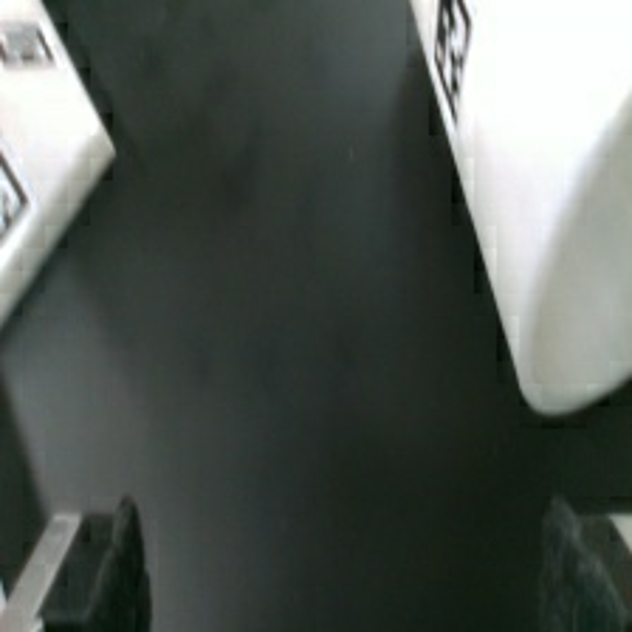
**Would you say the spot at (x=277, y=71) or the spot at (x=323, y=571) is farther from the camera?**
The spot at (x=277, y=71).

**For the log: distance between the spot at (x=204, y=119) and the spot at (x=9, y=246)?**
8.3 cm.

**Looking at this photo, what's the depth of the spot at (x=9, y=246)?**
18.0 cm.

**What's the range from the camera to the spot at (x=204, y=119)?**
19.1 cm.

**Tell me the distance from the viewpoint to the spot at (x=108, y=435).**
16.5 cm.

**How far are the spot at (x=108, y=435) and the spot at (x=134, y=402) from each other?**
1.1 cm.

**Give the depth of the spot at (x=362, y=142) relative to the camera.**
17.3 cm.

